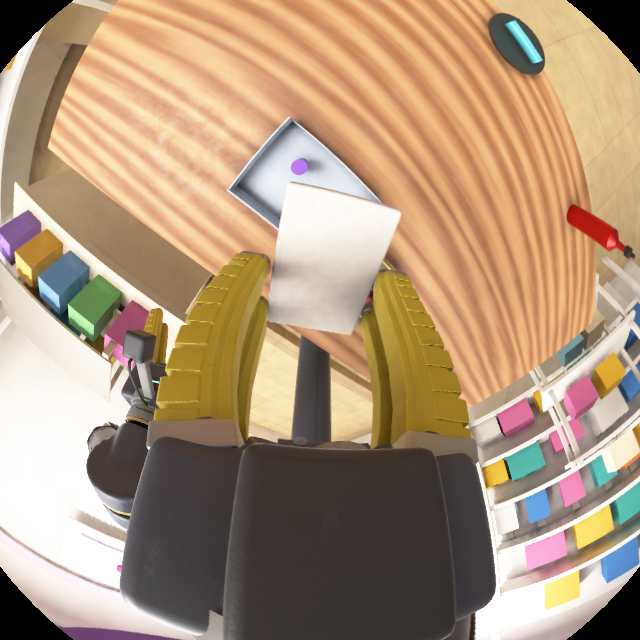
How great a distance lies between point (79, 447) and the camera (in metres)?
1.223

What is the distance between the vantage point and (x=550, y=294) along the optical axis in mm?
513

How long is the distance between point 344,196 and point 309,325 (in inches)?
3.36

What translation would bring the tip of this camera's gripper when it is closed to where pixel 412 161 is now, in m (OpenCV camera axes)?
(0.166, -0.269, 0.204)

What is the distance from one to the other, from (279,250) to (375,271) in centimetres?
5.5

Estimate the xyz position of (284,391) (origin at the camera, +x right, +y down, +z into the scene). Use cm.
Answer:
(-35.2, 71.0, 233.1)

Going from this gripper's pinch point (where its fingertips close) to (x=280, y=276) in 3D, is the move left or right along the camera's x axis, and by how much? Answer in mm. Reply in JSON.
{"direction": "left", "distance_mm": 22}

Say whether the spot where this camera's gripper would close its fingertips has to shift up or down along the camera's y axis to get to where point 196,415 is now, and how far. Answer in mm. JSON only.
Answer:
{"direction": "down", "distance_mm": 40}

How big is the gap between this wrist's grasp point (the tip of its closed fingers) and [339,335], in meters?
0.489

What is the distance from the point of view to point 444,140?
314 mm

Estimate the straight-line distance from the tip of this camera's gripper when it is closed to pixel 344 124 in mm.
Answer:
358

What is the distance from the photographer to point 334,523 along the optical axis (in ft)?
0.077

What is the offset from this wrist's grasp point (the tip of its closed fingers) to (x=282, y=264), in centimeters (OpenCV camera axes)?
(-2.0, -1.6, -1.4)

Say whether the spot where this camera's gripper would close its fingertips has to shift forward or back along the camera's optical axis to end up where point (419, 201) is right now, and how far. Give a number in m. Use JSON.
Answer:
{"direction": "forward", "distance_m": 0.253}

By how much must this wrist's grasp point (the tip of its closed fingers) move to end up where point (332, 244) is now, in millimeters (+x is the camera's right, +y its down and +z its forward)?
(7, -25, -22)

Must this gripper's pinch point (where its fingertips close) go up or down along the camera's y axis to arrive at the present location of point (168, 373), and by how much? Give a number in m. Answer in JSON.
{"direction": "down", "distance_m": 0.032}

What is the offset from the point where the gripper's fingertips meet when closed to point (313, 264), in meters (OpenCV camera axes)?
(-0.003, -0.016, -0.014)

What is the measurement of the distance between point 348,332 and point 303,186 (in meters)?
0.099

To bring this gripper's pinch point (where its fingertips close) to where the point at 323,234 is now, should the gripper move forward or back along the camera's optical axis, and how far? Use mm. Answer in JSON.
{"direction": "back", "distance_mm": 26}

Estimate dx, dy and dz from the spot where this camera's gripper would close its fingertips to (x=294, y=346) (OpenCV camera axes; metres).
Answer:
(-0.184, 0.207, 1.606)
